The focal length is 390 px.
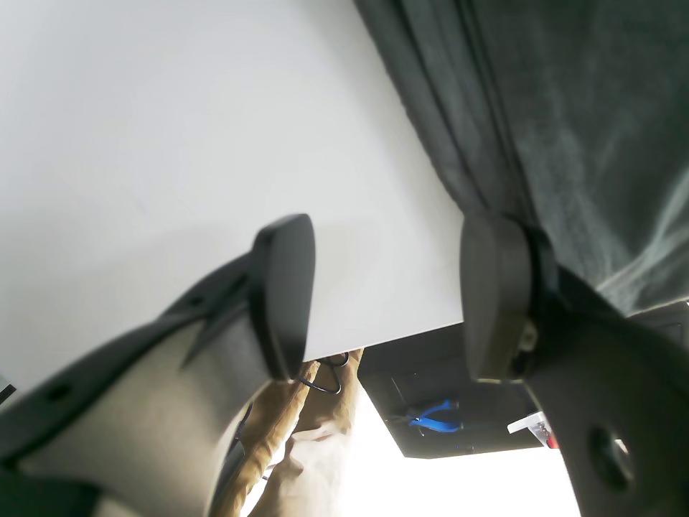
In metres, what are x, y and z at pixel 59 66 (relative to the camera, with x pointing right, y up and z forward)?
(-0.120, 0.082, 0.183)

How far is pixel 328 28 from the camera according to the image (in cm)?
13.9

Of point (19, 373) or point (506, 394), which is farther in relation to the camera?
point (506, 394)

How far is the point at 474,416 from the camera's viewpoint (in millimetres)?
586

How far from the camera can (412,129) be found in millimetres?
145

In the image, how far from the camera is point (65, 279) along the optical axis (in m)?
0.25

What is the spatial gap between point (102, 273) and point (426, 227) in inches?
7.33

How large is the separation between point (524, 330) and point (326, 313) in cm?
13.9

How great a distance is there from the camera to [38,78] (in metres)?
0.19

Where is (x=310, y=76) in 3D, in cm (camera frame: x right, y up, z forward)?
(-1.2, 6.8, 14.9)

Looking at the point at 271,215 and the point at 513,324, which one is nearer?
the point at 513,324

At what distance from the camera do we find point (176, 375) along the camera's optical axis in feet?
0.23

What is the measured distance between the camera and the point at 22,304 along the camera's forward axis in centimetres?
26.4

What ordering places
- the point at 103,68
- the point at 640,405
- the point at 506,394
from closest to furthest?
the point at 640,405 → the point at 103,68 → the point at 506,394

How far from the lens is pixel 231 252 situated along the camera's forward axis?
0.670 feet

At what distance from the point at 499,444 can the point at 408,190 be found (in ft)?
1.94

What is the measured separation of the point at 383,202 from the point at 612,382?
0.12 m

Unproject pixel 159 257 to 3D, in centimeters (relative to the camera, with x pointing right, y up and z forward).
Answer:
(-9.6, 0.0, 22.0)

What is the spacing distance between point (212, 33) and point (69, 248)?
0.15 meters

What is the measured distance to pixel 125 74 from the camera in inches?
6.87

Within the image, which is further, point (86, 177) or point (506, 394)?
point (506, 394)

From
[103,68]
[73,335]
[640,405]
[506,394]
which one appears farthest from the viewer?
[506,394]

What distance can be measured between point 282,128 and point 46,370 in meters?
0.25
